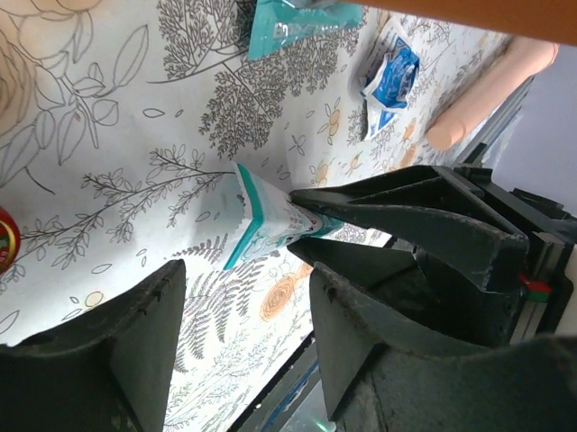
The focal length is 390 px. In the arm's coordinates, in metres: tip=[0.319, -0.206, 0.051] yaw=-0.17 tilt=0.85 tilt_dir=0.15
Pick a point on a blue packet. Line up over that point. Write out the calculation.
Blue packet: at (287, 22)
Going straight down, the gripper lands at: (178, 225)
Error right in the image ≈ 0.055 m
Error up in the image ≈ 0.076 m
Image right, in the arm's axes = (cos(yaw), sin(yaw)) = (cos(-0.17), sin(-0.17)) = (0.986, -0.169)
Image up, in the arm's axes = (-sin(yaw), cos(yaw)) = (0.169, 0.986)
Move = error right · image right + error up · image up = 0.055 · (0.986, -0.169) + 0.076 · (0.169, 0.986) = (0.067, 0.066) m
New position = tip + move = (0.319, -0.206) + (0.067, 0.066) = (0.386, -0.140) m
Distance to move = √(0.067² + 0.066²) = 0.094 m
Lined up to begin with (within 0.02 m)? 0.094 ≥ 0.02, so no
